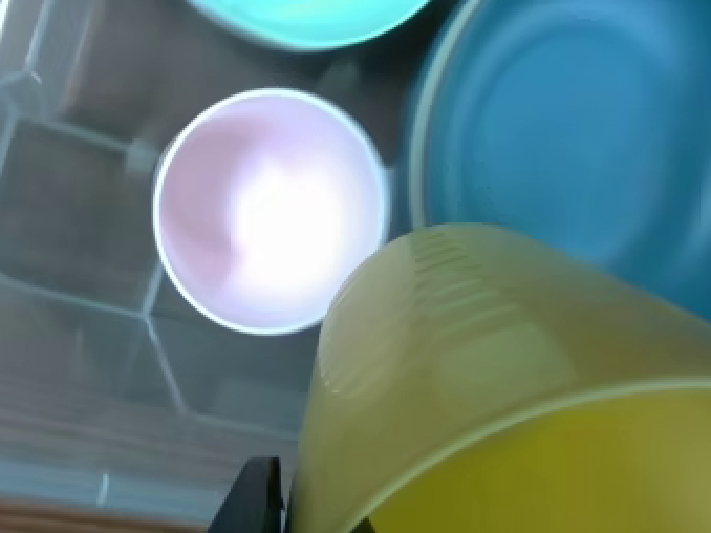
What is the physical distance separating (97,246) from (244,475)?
8.68 inches

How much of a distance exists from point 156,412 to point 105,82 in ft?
0.48

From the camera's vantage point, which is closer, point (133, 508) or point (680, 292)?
point (133, 508)

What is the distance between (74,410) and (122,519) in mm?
59

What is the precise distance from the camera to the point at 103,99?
0.887 ft

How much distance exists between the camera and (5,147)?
261 millimetres

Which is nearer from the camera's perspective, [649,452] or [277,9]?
[649,452]

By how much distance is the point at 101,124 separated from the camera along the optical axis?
0.893 feet

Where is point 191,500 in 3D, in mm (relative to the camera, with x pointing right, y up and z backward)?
(-46, -65, -188)

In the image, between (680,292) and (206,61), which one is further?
(680,292)

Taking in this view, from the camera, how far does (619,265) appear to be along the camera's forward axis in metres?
0.34

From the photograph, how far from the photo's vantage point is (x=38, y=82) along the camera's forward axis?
0.855ft

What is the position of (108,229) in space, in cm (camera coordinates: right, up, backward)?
(-10.5, 1.6, -28.2)

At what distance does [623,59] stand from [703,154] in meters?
0.06

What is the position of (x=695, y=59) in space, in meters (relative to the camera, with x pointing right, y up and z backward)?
(0.156, 0.096, -0.324)

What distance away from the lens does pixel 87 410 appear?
0.29 meters

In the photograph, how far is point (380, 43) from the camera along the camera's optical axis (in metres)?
0.31

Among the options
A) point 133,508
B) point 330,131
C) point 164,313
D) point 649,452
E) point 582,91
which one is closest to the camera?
point 649,452

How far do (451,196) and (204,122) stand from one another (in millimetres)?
133

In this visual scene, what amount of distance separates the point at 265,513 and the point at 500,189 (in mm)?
256

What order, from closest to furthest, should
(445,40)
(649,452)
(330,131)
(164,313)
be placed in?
(649,452)
(330,131)
(445,40)
(164,313)

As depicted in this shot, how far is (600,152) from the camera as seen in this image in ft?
1.09

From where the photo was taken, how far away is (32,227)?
0.27 m
